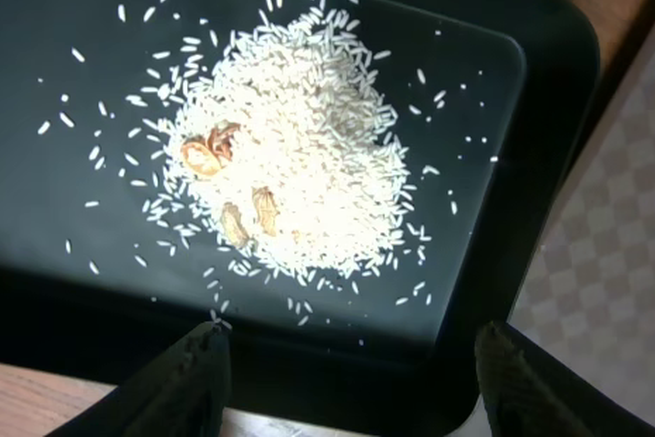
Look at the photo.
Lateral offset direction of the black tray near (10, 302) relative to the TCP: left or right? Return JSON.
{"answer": "left"}
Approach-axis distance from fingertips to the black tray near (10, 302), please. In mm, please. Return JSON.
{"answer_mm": 90}
